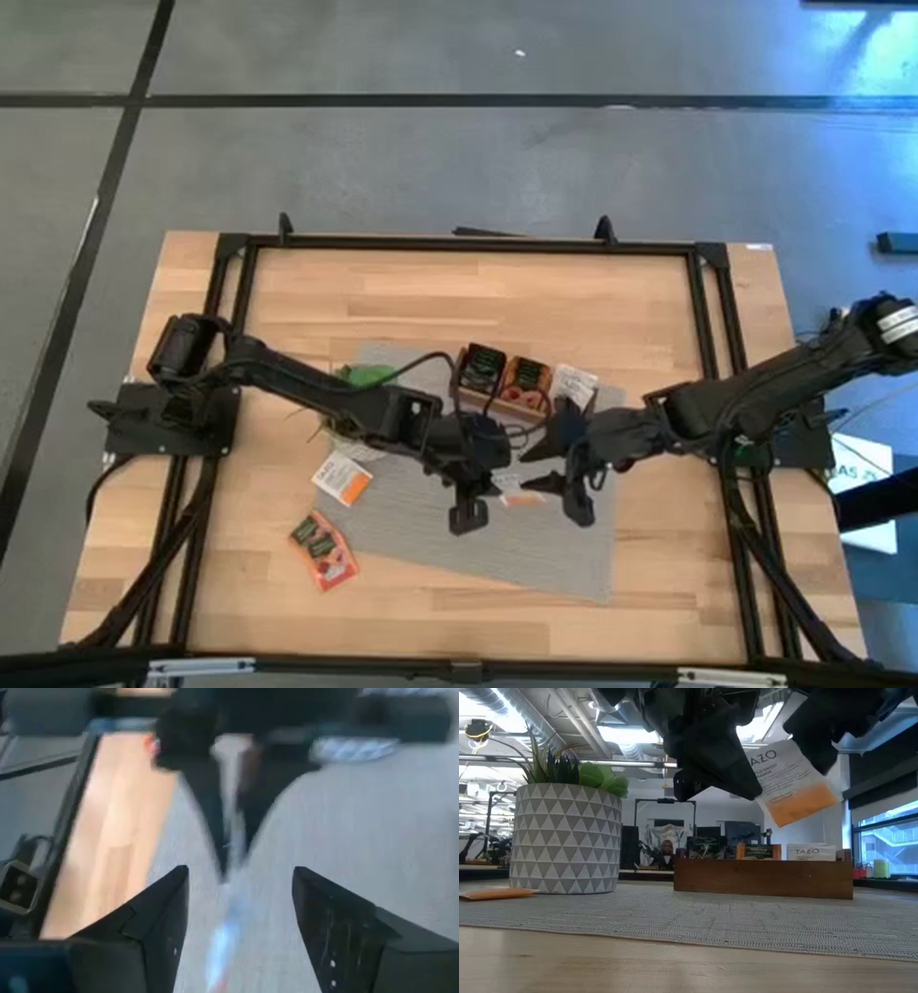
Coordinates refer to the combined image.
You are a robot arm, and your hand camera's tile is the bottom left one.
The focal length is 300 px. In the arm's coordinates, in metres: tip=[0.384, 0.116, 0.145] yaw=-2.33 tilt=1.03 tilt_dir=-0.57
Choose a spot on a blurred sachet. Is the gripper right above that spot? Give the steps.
Blurred sachet: at (220, 950)
Going straight down, the gripper lands at: (285, 973)
Offset right in the image ≈ -0.050 m
Offset up in the image ≈ 0.019 m
Image right, in the arm's axes = (cos(yaw), sin(yaw)) = (cos(-2.33), sin(-2.33)) = (-0.688, -0.725)
Image up, in the arm's axes = (-sin(yaw), cos(yaw)) = (0.725, -0.688)
Move = offset right × image right + offset up × image up = -0.050 × (-0.688, -0.725) + 0.019 × (0.725, -0.688) = (0.048, 0.023) m
Target = tip + move = (0.384, 0.116) + (0.048, 0.023) = (0.432, 0.139) m
Length of the move = √(0.048² + 0.023²) = 0.053 m
Lined up (within 0.02 m)? 0.053 ≥ 0.02, so no
